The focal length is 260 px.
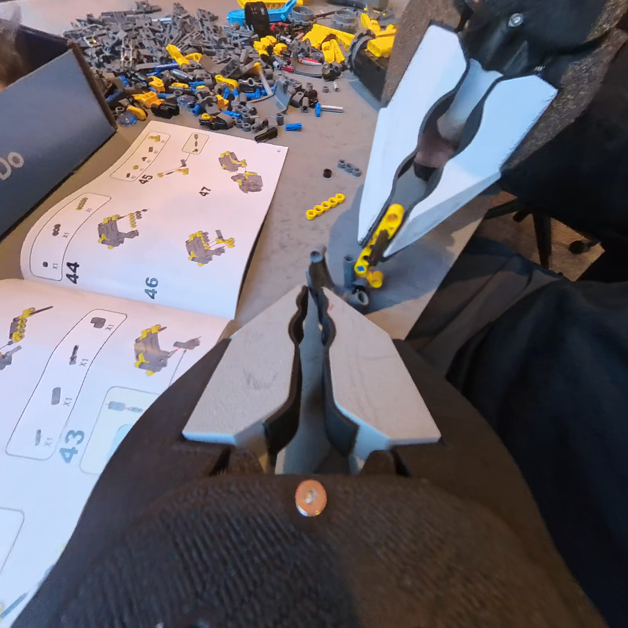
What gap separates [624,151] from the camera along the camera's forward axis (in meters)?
0.21

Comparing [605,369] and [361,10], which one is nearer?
[605,369]

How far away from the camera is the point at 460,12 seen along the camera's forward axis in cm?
12.2

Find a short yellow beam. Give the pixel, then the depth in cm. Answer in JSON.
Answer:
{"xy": [325, 206], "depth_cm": 21.6}

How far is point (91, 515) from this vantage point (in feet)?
0.17

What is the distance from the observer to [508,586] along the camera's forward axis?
0.131 ft

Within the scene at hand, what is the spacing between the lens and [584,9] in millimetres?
111

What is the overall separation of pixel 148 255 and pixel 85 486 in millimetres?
119

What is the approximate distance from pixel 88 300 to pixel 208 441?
0.442 ft

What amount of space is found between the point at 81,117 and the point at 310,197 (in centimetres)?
17.8

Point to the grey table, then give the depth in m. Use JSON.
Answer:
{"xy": [305, 190], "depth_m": 0.224}

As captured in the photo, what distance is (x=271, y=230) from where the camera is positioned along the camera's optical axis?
20.0 cm

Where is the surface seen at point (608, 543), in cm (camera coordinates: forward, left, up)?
(12.9, -14.4, -11.2)

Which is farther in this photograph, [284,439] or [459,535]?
[284,439]

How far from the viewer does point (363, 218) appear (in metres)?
0.14

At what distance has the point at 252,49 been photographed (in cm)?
31.4

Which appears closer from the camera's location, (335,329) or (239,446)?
(239,446)

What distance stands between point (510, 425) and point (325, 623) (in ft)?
0.67

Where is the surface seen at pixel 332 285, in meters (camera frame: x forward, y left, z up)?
(0.157, -0.011, 0.017)

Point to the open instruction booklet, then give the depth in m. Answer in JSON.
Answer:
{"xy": [153, 220], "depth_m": 0.176}
